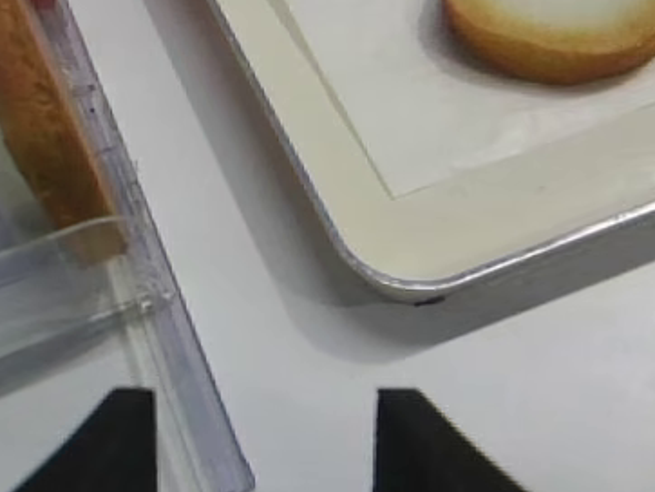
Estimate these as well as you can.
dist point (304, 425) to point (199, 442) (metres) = 0.03
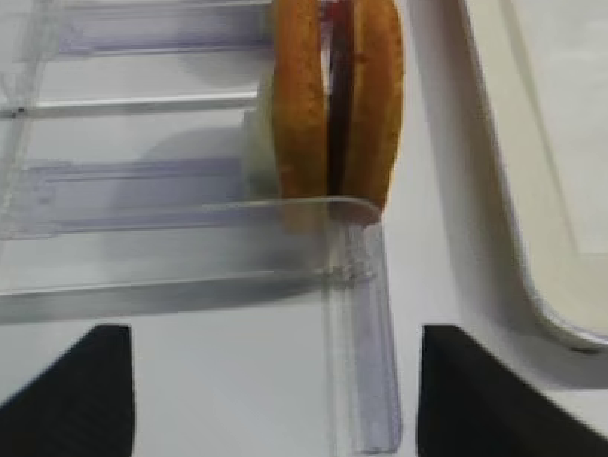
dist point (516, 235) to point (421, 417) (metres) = 0.21
